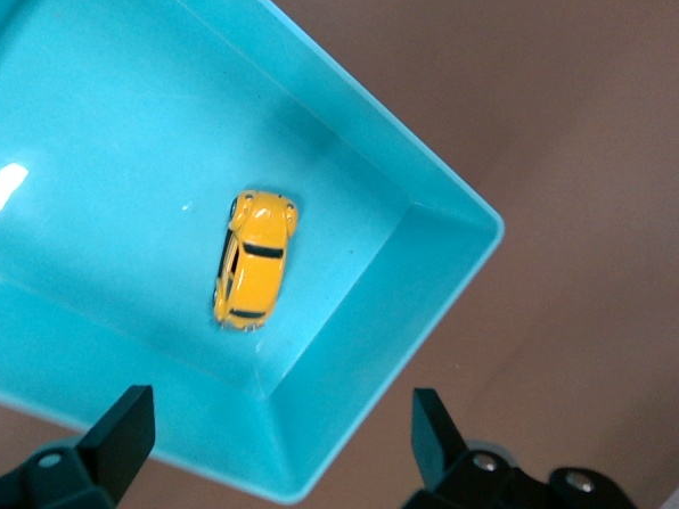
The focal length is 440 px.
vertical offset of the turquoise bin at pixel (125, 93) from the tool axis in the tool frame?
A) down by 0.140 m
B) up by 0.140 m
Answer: B)
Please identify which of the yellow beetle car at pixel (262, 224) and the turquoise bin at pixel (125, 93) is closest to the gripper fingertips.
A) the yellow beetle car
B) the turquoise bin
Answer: A)
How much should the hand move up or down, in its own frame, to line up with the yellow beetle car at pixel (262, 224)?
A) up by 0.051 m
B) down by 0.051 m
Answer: A)
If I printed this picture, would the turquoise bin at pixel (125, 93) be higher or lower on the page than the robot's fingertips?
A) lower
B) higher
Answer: B)
